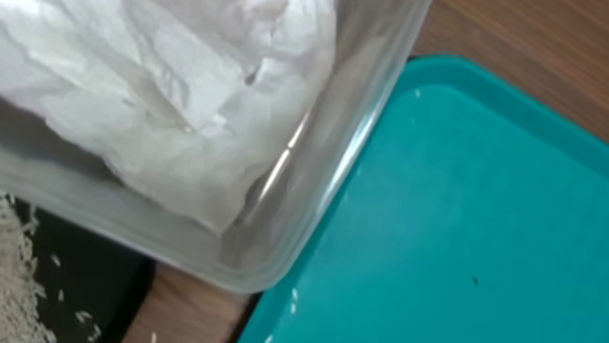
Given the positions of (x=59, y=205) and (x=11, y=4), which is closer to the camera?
(x=59, y=205)

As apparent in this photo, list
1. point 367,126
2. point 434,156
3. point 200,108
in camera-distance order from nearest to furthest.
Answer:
point 367,126
point 200,108
point 434,156

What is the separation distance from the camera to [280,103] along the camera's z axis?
30.2 cm

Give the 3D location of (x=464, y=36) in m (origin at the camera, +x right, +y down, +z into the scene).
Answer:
(0.096, -0.081, 0.342)

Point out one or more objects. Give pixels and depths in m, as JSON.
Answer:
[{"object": "napkin", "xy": [146, 32], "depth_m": 0.255}]

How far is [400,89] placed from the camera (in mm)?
333

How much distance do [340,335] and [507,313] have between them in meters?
0.105

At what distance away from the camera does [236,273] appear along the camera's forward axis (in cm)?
22.5

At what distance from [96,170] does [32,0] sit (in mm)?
85

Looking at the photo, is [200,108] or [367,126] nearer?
[367,126]

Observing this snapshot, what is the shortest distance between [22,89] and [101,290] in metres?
0.111

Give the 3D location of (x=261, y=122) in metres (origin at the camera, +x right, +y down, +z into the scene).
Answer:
(-0.022, -0.025, 0.301)

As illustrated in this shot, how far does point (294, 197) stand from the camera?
29.7 centimetres

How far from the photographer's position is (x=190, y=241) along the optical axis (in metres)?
0.288

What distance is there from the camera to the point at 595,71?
0.356 metres

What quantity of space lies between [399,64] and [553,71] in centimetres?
16.9

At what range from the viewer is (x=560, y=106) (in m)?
0.353

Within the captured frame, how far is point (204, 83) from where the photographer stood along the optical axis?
0.252m
